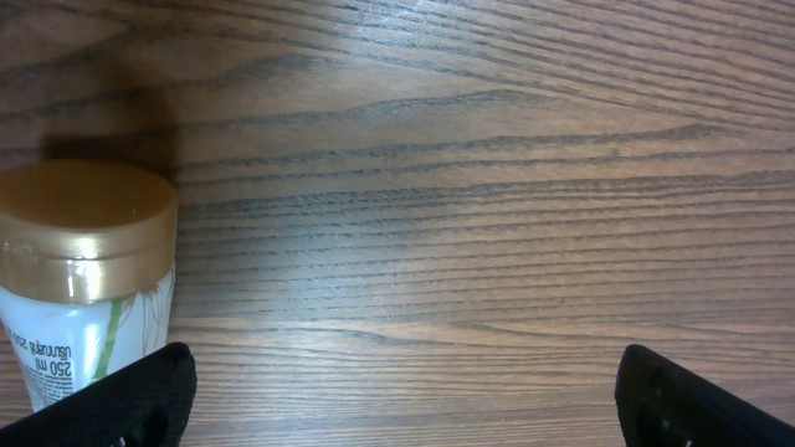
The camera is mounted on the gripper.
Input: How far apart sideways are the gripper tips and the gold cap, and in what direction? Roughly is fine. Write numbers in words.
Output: Eighty-nine millimetres to the left.
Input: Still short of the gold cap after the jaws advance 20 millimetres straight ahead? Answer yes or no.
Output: Yes.
